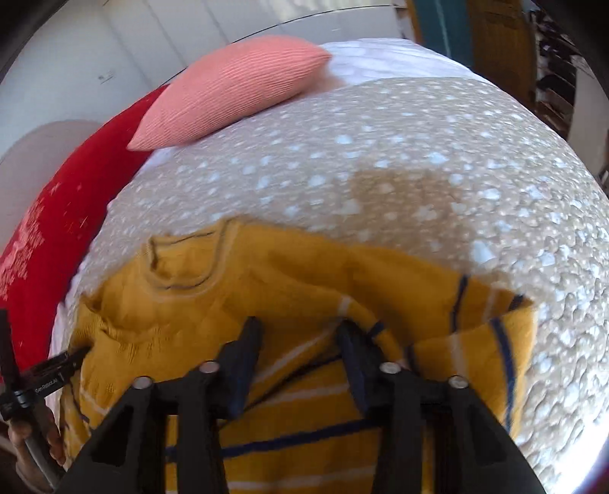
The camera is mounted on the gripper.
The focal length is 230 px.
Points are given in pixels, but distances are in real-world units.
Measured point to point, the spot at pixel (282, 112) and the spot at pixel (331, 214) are 253 mm apart.
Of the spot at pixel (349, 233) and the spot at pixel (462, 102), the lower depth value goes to the spot at pixel (349, 233).
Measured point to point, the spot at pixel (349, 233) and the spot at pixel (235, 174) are 168 mm apart.
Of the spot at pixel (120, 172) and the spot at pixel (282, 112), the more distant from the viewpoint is the spot at pixel (120, 172).
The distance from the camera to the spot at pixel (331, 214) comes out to 177 mm.
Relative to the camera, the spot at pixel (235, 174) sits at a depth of 258 mm.
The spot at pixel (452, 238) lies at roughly 131 mm from the camera.
